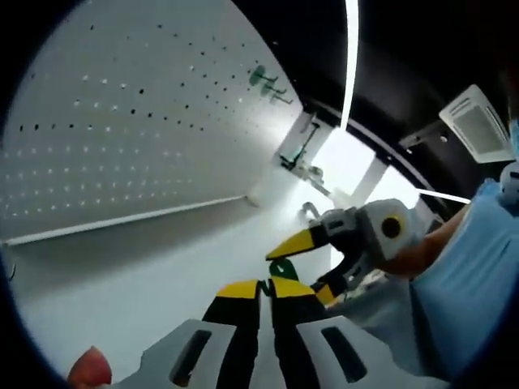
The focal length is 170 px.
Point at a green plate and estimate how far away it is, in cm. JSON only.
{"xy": [281, 267], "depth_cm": 14.5}
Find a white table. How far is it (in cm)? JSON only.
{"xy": [161, 276], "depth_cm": 19.3}
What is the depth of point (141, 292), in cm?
15.3
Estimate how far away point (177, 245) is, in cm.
26.1
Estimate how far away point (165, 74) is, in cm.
14.1
